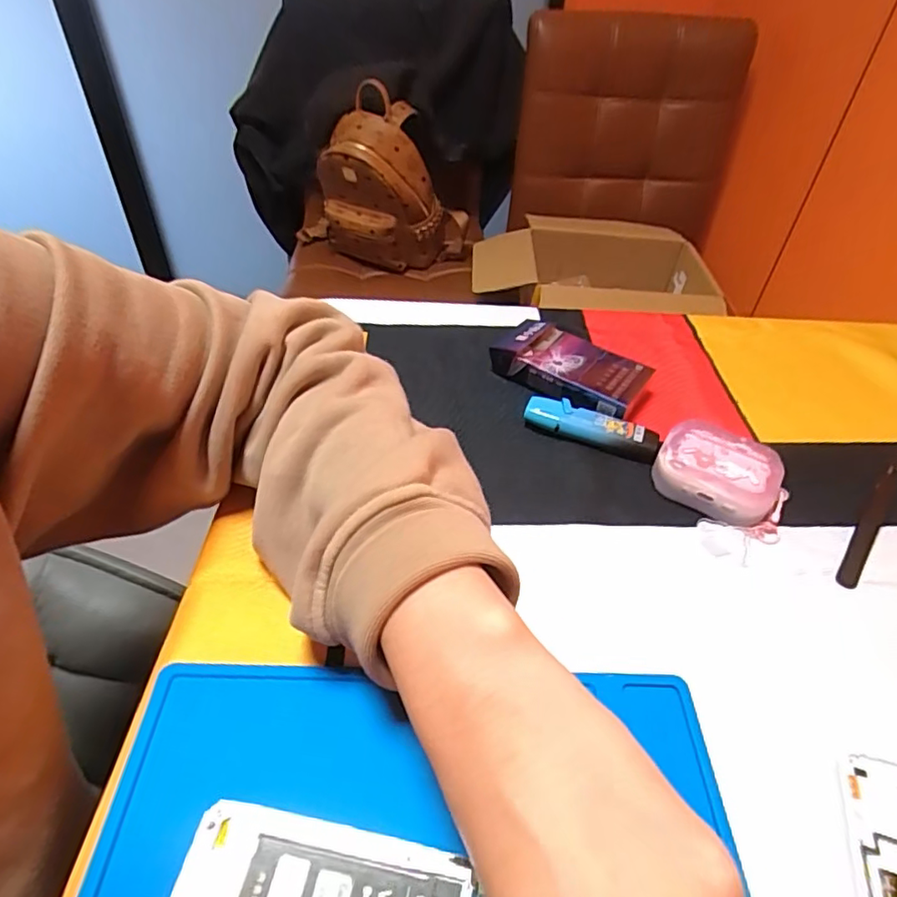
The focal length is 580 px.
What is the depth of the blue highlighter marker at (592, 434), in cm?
37.0
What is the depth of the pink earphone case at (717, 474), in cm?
33.7
